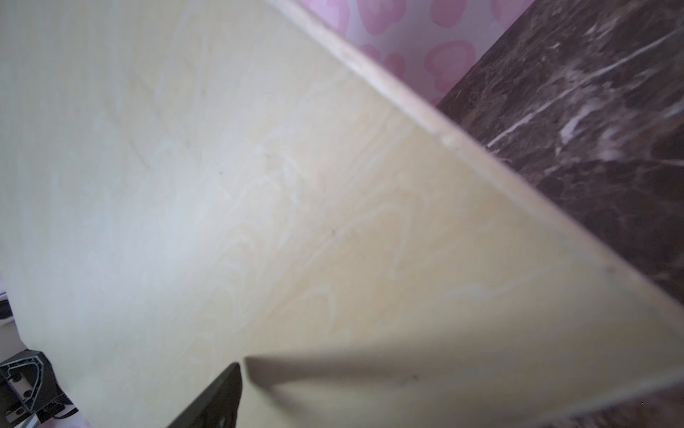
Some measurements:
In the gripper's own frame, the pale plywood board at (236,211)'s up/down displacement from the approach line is 5.5 cm up.
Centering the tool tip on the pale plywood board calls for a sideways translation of 3.3 cm left.
